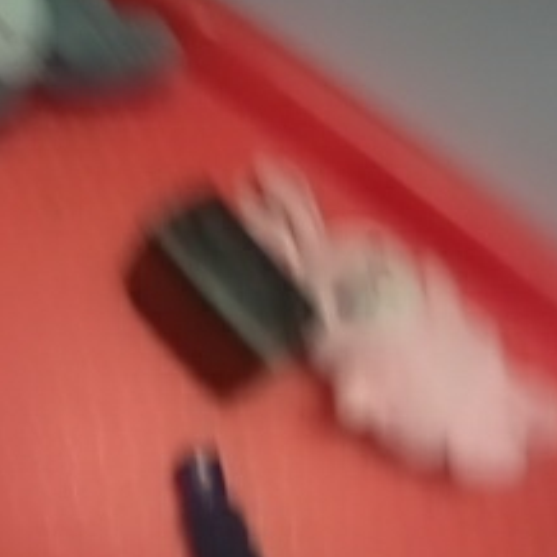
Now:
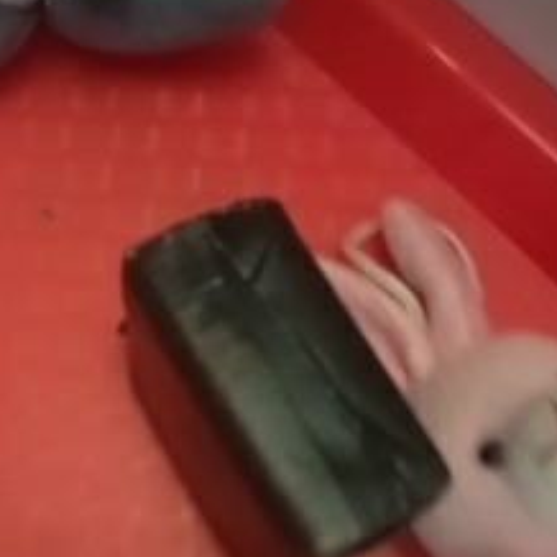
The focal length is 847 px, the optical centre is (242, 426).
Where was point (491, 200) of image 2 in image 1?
[322, 166]
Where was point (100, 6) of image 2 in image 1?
[74, 80]
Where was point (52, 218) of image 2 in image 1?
[60, 214]
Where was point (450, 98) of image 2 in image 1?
[290, 109]
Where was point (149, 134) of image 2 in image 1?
[108, 151]
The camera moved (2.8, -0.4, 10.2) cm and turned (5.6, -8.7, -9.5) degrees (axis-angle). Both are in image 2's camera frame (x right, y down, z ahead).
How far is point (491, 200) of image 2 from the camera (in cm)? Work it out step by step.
Same point in image 1: (322, 166)
Lens distortion: small
Corrected for the turn = (322, 166) rotated by (-5.6, 8.7, 9.5) degrees = (486, 275)
Shift in y = 275 - 200 = 75 px
Pixels from centre = 275 - 426 = -151 px
Depth = (focal length × move down - pixels from centre × move ahead) / shift = (847 × (-0.4) - (-151) × 10.2) / 75 = (-338.8 - (-1540.2)) / 75 = 1201.4 / 75 = 16.0 cm
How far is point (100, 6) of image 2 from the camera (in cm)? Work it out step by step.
Same point in image 1: (74, 80)
Lens distortion: too large to triangulate
Depth by eye ≈ 14.2 cm
